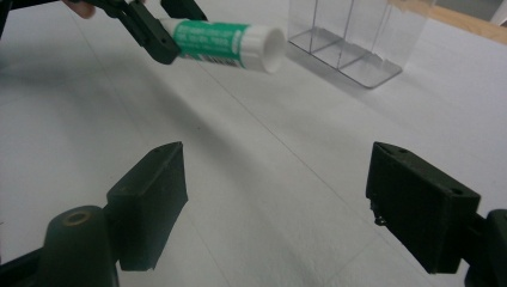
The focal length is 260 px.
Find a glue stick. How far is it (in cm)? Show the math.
Pixel: (243, 46)
Edges: (219, 62), (224, 23)
Size in pixels = sqrt((224 - 219)**2 + (62 - 23)**2) = 39 px
Real size ~ 2.3 cm
Depth = focal length * real size / size in pixels = 260 * 2.3 / 39 = 15.3 cm
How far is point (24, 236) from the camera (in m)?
0.172
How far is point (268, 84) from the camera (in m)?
0.268
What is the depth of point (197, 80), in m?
0.276
